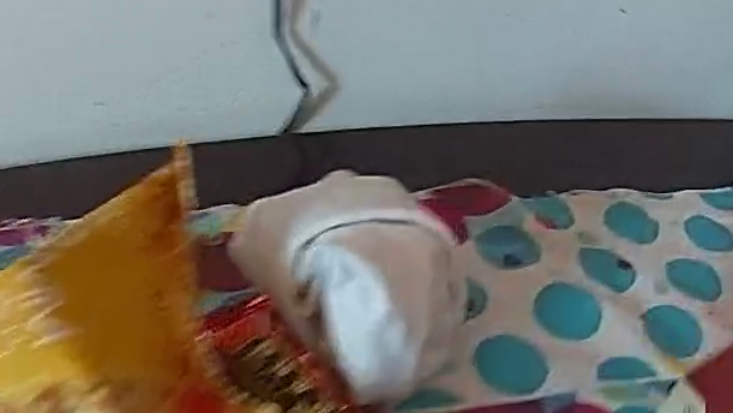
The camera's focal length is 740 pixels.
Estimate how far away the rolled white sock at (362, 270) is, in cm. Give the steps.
Actual span ≈ 5.0 cm
Endpoints: (295, 332), (430, 210)
Span in pixels = √((430 - 295)² + (332 - 210)²) = 182 px
Depth = focal length × actual span / span in pixels = 740 × 5.0 / 182 = 20.3 cm
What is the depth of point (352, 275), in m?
0.187
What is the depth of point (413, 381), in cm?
19.9
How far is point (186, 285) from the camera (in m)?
0.179
